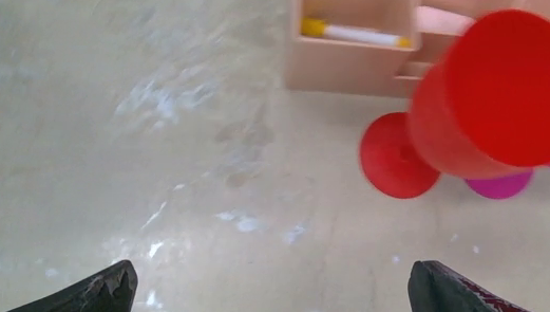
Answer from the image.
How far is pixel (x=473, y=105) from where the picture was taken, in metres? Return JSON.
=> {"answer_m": 0.227}
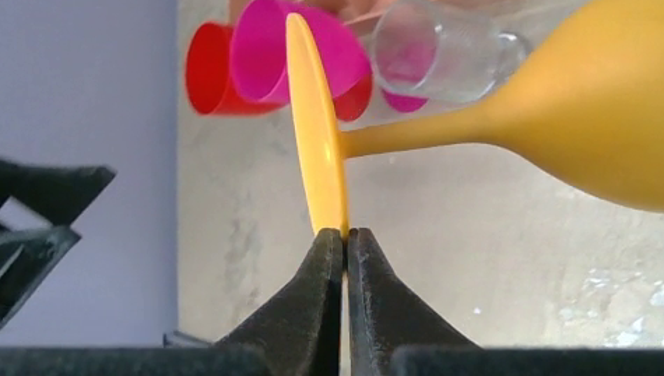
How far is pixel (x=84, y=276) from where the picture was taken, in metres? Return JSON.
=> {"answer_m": 0.896}
